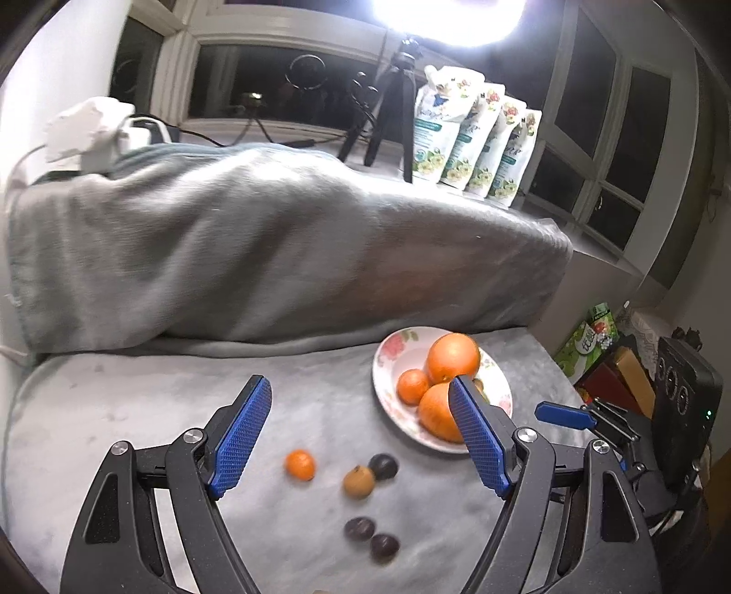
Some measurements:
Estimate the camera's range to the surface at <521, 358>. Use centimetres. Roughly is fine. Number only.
40
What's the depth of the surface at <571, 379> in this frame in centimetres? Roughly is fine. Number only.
64
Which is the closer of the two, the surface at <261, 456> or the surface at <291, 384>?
surface at <261, 456>
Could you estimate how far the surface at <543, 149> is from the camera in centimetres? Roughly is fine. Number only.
103
